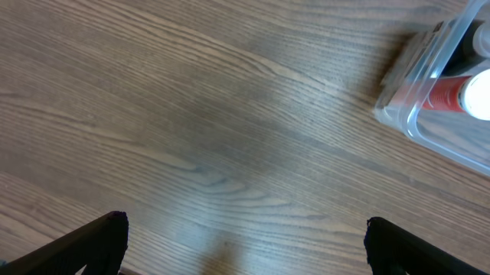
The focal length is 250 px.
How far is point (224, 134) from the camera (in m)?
0.323
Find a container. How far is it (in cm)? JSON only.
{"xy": [452, 131], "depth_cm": 30.2}
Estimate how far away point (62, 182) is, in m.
0.353
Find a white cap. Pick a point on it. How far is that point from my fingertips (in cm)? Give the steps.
Where the fingertips would meet: pixel (243, 226), depth ≈ 9.5 cm
White cap: pixel (475, 90), depth ≈ 16.3 cm
Forward = object depth − fingertip depth = 16.3 − 9.5 = 6.8 cm
Right of the fingertips ≈ 15.3 cm
Down from the fingertips ≈ -6.5 cm
Total distance = √(forward² + right² + down²) = √(6.8² + 15.3² + (-6.5)²) = 18.0 cm
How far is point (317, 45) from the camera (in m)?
0.296
